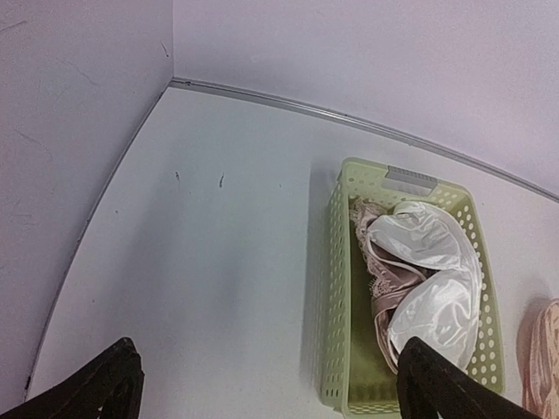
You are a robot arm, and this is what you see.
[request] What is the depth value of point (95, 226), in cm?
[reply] 33.6 centimetres.
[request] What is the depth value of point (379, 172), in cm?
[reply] 36.4 centimetres.
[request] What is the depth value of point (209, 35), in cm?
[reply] 46.8 centimetres.
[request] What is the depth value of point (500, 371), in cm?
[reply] 24.7 centimetres.
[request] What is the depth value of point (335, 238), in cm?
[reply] 35.6 centimetres.
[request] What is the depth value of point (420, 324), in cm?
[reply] 29.8 centimetres.
